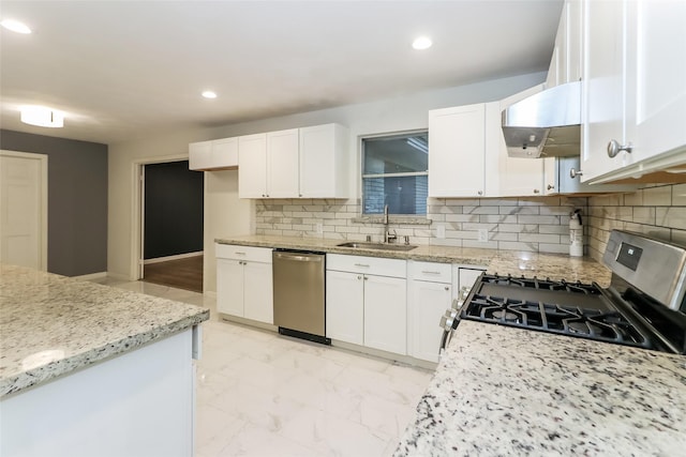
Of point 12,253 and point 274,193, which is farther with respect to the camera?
point 12,253

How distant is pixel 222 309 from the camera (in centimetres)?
367

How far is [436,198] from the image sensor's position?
3113 millimetres

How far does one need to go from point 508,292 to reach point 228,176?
3944 mm

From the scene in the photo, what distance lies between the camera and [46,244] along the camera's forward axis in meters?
5.14

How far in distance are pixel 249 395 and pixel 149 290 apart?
3626mm

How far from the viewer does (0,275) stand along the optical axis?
65.7 inches

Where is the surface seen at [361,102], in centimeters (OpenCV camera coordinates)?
(19, -131, 340)

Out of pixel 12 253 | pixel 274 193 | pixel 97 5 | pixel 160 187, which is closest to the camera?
pixel 97 5

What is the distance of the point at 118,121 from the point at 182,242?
4187 mm

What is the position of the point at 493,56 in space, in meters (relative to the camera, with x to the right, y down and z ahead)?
(1.10, -1.26, 2.39)

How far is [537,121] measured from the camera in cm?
109

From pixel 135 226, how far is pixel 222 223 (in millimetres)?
2043

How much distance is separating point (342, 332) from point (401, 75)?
2265mm

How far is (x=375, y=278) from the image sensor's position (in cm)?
277

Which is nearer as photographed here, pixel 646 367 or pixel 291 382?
pixel 646 367

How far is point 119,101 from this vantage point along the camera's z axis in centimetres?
345

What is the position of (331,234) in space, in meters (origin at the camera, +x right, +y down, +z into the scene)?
(-0.13, 0.07, 3.70)

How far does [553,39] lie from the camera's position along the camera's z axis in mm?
2137

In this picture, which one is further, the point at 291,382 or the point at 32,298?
the point at 291,382

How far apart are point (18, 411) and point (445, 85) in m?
3.21

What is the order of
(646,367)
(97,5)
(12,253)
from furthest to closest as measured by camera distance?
(12,253), (97,5), (646,367)

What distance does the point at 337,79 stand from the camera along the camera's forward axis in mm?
2838
